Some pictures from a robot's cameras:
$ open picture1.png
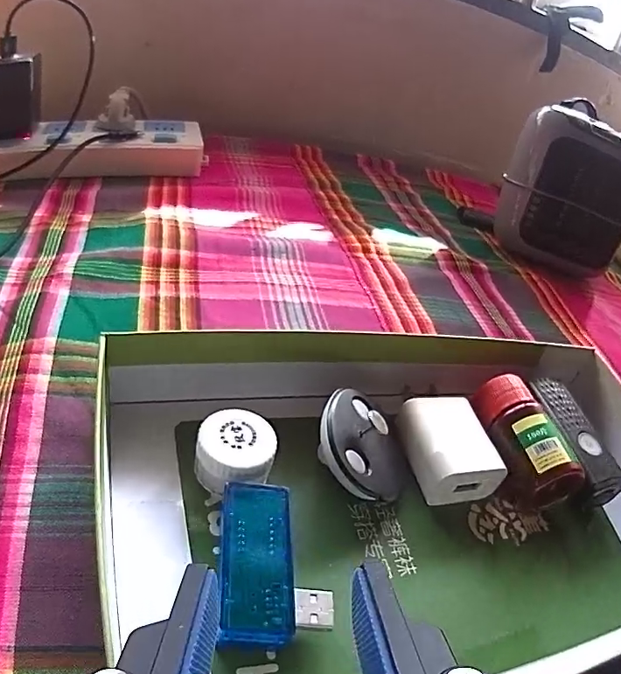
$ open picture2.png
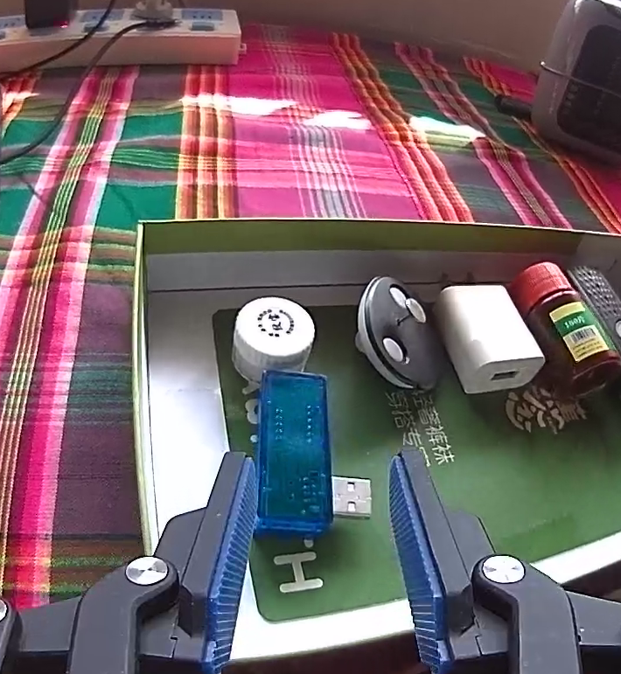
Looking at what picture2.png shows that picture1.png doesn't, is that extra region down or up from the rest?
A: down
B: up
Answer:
A: down
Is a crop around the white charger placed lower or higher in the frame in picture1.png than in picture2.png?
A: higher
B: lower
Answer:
B: lower
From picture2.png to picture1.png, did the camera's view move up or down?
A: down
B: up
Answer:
B: up
